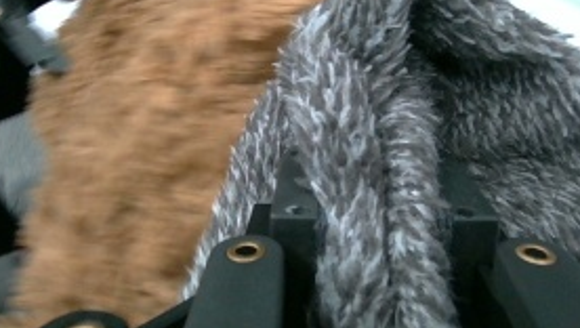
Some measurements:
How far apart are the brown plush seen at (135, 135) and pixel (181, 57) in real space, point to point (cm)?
About 3.3cm apart.
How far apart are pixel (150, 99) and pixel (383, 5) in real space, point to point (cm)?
About 10.1cm apart.
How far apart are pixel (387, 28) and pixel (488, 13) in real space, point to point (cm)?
About 2.2cm apart.
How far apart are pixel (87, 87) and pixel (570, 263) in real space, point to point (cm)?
About 18.9cm apart.
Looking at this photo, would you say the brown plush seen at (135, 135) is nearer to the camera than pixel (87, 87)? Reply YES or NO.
YES.
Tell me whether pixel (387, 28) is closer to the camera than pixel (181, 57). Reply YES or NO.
YES.
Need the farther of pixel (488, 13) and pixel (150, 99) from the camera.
Pixel (150, 99) lies farther out.
